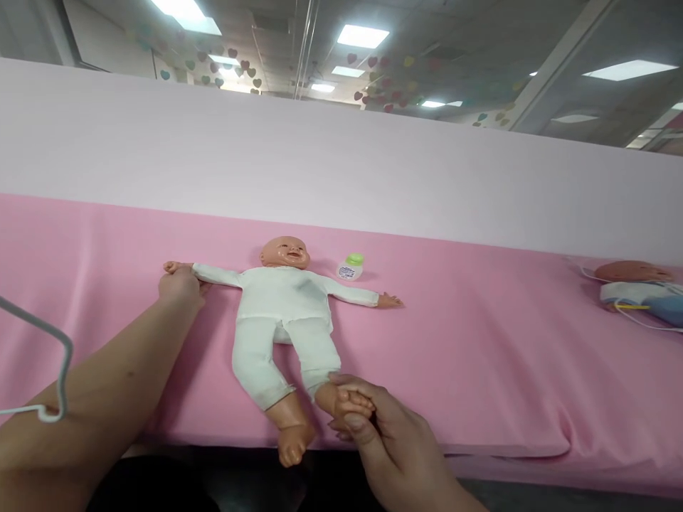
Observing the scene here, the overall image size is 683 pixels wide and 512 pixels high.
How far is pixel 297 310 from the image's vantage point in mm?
376

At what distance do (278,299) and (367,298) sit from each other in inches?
7.84

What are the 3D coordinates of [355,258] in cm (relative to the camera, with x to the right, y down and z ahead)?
(2.9, 0.8, 56.7)

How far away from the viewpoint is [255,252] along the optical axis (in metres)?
0.59

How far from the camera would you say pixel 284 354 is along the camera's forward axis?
0.35 meters

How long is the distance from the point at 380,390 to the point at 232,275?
13.54 inches

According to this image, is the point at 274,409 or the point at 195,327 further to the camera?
the point at 195,327

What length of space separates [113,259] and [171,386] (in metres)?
0.43

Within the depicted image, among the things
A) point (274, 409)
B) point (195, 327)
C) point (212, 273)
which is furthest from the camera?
point (212, 273)

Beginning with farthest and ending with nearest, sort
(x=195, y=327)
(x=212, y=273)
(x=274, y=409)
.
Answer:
(x=212, y=273)
(x=195, y=327)
(x=274, y=409)

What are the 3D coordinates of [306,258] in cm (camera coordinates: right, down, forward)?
(-7.8, 0.8, 49.1)

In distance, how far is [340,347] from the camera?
40.3 centimetres

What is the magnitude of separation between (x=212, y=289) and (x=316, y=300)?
0.21m

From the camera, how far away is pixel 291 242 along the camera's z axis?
0.50 m

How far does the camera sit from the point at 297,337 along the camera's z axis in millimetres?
334

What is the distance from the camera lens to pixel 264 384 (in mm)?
266

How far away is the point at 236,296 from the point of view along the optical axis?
0.43 m

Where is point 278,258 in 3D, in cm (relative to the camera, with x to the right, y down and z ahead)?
(-13.3, 0.7, 46.3)

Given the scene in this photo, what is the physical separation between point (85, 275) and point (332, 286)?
534 millimetres

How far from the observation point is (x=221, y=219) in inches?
26.46

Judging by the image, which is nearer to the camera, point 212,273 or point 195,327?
point 195,327

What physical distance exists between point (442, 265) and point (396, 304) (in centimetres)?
41.8
